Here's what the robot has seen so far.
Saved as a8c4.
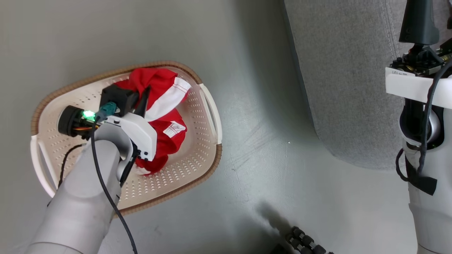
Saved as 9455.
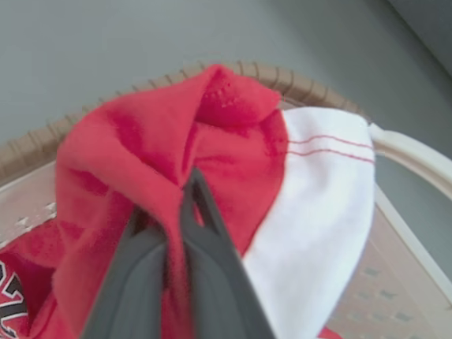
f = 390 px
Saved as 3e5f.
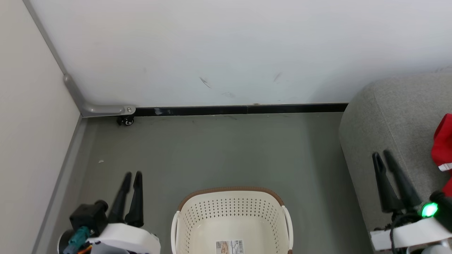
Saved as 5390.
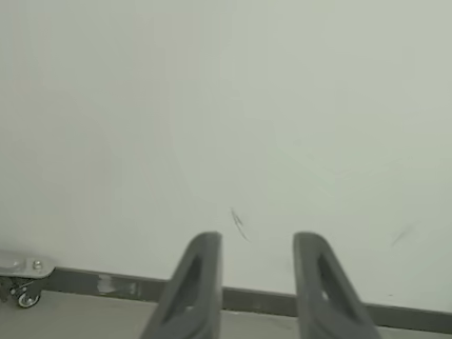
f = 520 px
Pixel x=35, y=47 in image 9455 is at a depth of 31.8 centimetres.
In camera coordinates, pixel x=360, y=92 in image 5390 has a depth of 72.2 centimetres.
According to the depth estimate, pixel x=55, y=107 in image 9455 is 30.9 centimetres from the camera.
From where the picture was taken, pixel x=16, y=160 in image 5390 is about 79.9 centimetres away.
